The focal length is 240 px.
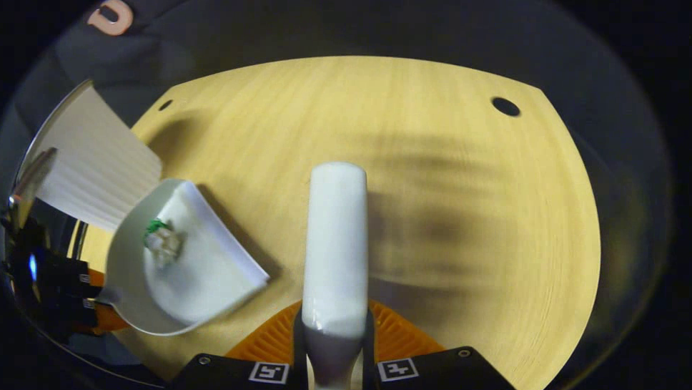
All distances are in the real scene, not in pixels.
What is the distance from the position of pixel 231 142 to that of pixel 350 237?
258 millimetres

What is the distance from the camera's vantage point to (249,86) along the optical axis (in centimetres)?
37.2

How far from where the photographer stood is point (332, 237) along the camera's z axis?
0.124m

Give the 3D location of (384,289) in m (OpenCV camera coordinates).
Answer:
(0.034, 0.089, 0.177)

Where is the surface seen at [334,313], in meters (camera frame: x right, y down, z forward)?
(-0.005, 0.069, 0.104)

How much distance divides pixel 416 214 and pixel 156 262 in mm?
310

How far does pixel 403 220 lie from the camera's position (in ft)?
0.678

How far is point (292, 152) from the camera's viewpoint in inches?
10.40

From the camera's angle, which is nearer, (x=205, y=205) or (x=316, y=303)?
(x=316, y=303)

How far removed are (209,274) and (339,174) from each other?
184 millimetres

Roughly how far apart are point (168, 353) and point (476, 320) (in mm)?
339

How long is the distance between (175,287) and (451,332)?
0.954 ft

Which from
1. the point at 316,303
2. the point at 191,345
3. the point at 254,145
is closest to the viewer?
the point at 316,303

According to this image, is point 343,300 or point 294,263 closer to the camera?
point 343,300

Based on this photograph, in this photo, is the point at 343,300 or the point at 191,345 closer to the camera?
the point at 343,300

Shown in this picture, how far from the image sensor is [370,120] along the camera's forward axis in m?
0.276

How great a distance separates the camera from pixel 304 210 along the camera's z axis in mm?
224

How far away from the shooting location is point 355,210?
13.4 cm

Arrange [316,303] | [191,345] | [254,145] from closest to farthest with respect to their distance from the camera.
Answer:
[316,303] < [191,345] < [254,145]

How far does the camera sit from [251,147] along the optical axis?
27.9 cm

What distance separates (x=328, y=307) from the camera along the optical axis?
105mm

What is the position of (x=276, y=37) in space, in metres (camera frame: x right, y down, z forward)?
(-0.133, -0.377, 0.356)

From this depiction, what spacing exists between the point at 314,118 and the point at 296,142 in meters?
0.051
